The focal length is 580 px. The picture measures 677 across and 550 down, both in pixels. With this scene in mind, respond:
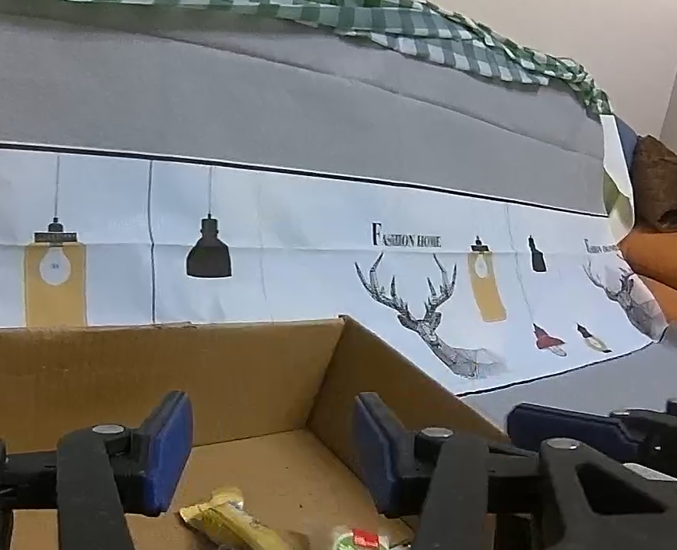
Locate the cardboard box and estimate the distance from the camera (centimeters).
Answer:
[152, 359], 34.5 centimeters

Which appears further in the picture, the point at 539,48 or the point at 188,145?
the point at 539,48

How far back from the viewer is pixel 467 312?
2.756ft

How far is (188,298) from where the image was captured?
586mm

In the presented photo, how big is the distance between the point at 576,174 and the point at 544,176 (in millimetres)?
149

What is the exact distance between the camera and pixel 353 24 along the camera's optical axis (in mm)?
694

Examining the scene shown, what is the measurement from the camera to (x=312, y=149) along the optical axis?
69.6 cm

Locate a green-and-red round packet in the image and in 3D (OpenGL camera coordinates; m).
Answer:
(358, 547), at (0.015, -0.161, -0.319)

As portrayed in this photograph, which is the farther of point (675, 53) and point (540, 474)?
point (675, 53)

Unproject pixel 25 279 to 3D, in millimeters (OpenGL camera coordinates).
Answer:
(-292, -5, -488)

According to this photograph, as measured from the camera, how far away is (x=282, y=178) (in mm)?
673

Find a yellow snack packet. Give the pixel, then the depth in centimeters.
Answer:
(241, 528), 30.0 centimeters

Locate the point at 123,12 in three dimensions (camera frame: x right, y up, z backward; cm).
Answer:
(-20.9, 26.4, -50.8)

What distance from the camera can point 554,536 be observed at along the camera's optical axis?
7.5 cm

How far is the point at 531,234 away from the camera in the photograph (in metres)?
1.008

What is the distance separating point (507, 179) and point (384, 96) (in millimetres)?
323

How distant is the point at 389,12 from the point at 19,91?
49.4cm

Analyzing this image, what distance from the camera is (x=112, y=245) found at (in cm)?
53.8

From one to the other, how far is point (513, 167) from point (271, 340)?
722mm

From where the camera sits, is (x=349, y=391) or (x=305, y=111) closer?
(x=349, y=391)
